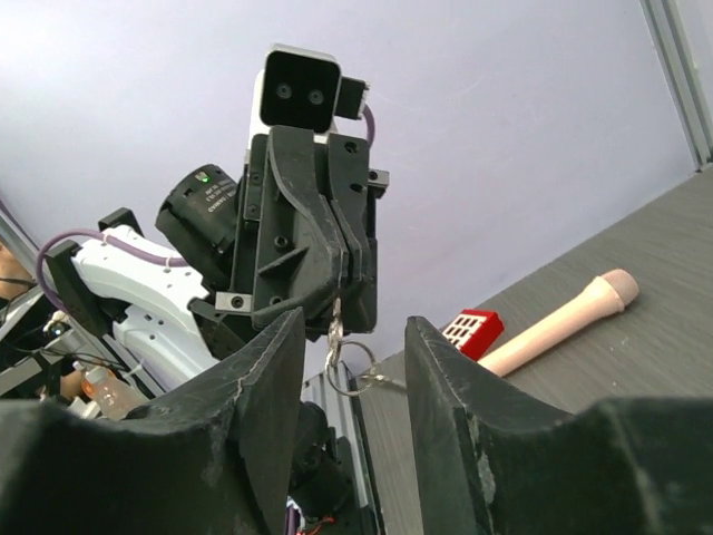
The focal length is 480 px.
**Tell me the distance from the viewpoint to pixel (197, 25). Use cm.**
67.8 cm.

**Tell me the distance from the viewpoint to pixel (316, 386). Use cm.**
84.5 cm.

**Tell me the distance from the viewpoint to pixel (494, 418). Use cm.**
6.9 cm.

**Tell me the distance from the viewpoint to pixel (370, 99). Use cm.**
73.8 cm.

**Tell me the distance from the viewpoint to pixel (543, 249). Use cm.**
85.1 cm.

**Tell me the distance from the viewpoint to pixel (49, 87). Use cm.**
68.1 cm.

